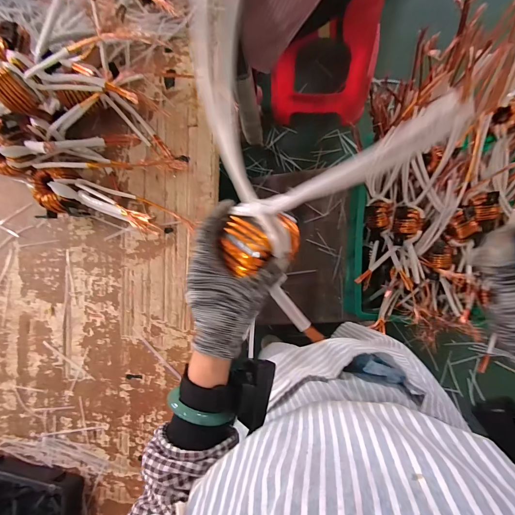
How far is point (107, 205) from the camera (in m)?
0.483
